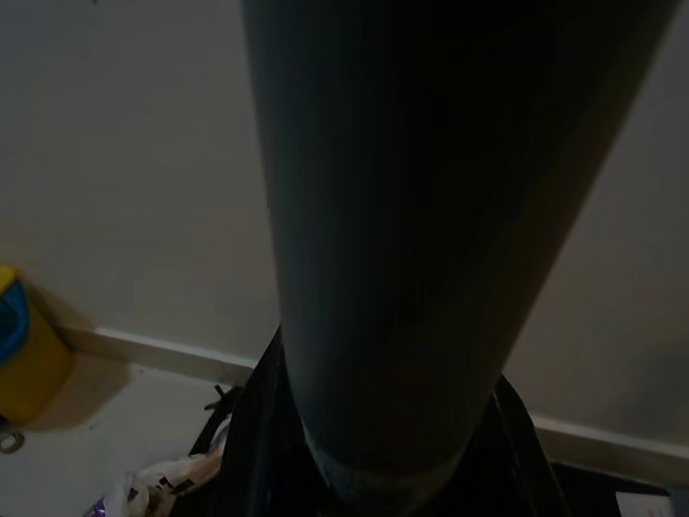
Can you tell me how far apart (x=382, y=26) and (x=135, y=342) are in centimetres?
98.2

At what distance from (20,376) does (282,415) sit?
102.0 cm

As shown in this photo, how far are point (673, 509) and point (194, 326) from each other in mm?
794

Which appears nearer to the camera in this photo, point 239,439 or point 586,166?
point 586,166

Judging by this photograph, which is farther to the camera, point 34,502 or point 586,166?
point 34,502

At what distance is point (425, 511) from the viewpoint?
0.222 feet

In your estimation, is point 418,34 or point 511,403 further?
point 511,403

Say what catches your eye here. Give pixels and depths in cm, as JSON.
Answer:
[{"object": "close handle", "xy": [420, 217], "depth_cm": 4.2}]

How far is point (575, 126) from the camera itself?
1.54 inches

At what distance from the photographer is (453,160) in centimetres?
3.9

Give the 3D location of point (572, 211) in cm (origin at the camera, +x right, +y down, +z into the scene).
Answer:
(2.4, -0.5, 4.8)

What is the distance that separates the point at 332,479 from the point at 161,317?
2.714 ft

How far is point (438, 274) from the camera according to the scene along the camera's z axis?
45mm

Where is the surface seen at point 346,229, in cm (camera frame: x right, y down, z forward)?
(0.0, -0.3, 4.6)

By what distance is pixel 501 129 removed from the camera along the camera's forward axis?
38 mm

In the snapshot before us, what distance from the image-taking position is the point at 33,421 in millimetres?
886

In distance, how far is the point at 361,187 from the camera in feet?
0.141

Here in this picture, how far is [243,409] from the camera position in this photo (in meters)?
0.072
